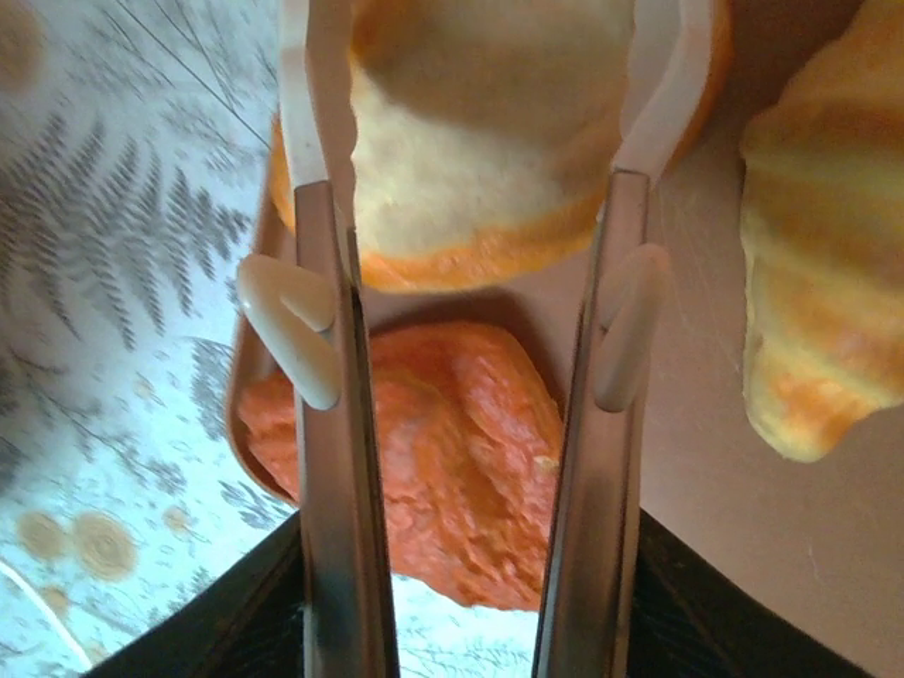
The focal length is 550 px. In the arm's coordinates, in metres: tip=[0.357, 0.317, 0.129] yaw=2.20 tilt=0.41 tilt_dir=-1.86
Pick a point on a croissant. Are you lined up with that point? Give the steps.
Croissant: pixel (827, 270)
Spot straight below the gripper: (531, 403)
Error right in the image ≈ 0.079 m
Error up in the image ≈ 0.042 m
Image right, in the arm's axes = (cos(yaw), sin(yaw)) = (cos(2.20), sin(2.20)) = (-0.589, 0.808)
Image up, in the arm's axes = (-sin(yaw), cos(yaw)) = (-0.808, -0.589)
Move = error right × image right + error up × image up = 0.079 × (-0.589, 0.808) + 0.042 × (-0.808, -0.589) = (-0.080, 0.039) m
Goal = tip + move = (0.357, 0.317) + (-0.080, 0.039) = (0.277, 0.356) m
Length of the move = √((-0.080)² + 0.039²) = 0.089 m
Lined up (within 0.02 m)? 0.089 ≥ 0.02, so no
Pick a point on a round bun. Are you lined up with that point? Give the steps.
Round bun: pixel (480, 170)
Spot straight below the gripper: (531, 403)
Error right in the image ≈ -0.008 m
Error up in the image ≈ 0.069 m
Image right, in the arm's axes = (cos(yaw), sin(yaw)) = (cos(2.20), sin(2.20)) = (-0.589, 0.808)
Image up, in the arm's axes = (-sin(yaw), cos(yaw)) = (-0.808, -0.589)
Move = error right × image right + error up × image up = -0.008 × (-0.589, 0.808) + 0.069 × (-0.808, -0.589) = (-0.051, -0.047) m
Goal = tip + move = (0.357, 0.317) + (-0.051, -0.047) = (0.306, 0.270) m
Length of the move = √((-0.051)² + (-0.047)²) = 0.069 m
Lined up (within 0.02 m)? 0.069 ≥ 0.02, so no
